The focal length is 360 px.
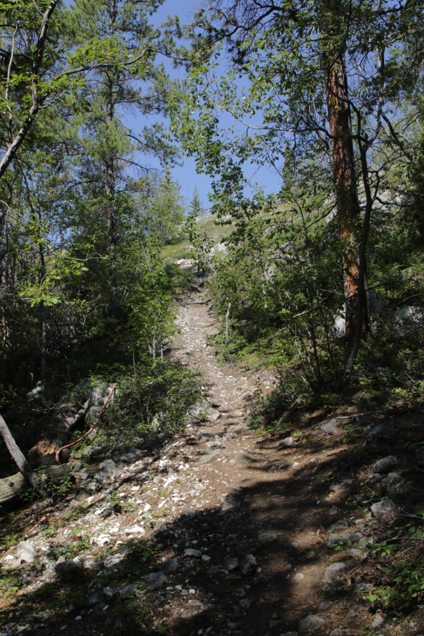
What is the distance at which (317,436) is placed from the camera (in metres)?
5.01

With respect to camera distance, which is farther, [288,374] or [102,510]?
[288,374]

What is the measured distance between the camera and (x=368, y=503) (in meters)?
3.03

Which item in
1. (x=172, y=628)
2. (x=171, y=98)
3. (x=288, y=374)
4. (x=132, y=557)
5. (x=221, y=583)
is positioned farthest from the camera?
(x=171, y=98)

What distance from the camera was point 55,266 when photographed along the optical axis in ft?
18.6

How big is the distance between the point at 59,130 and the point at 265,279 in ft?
26.5

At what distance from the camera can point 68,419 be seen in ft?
25.5

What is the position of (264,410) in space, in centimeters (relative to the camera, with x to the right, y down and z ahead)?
(99, 174, 673)

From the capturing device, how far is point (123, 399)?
282 inches

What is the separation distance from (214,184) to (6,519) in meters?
6.36

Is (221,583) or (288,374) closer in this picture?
(221,583)

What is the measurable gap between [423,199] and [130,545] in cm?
594

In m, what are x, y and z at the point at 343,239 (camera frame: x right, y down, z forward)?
(1.95, -1.17, 5.28)

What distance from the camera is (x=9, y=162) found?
525 cm

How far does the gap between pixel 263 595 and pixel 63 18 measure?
38.5 ft

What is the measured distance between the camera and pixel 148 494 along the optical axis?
493cm

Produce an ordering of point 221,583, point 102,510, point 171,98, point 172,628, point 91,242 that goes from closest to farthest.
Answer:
point 172,628 < point 221,583 < point 102,510 < point 171,98 < point 91,242

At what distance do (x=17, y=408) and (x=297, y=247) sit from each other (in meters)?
7.28

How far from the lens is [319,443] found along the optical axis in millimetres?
4789

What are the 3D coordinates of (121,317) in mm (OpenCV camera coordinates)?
(-3493, -12, 13703)

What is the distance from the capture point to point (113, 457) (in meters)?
6.18

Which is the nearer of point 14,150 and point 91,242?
point 14,150

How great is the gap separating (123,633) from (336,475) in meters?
2.36
